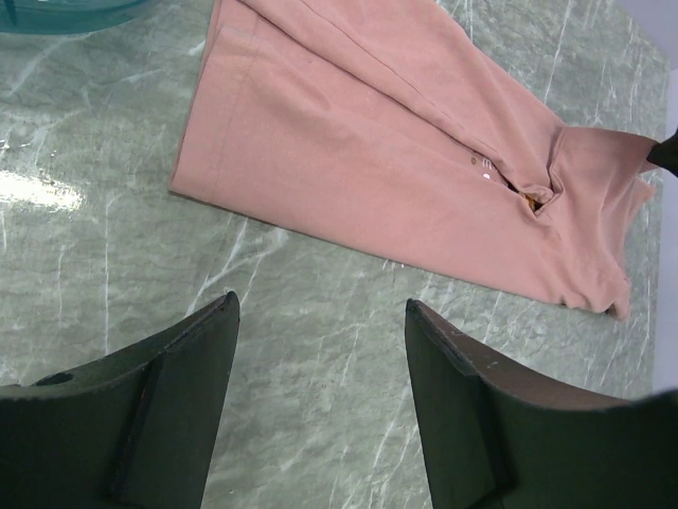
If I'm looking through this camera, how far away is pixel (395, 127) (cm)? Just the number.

35.7

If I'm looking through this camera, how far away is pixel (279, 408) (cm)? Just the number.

29.9

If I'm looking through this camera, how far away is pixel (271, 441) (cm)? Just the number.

29.6

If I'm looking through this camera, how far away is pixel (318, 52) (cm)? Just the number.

31.2

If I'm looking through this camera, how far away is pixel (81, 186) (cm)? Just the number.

23.1

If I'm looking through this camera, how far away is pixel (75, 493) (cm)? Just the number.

6.4

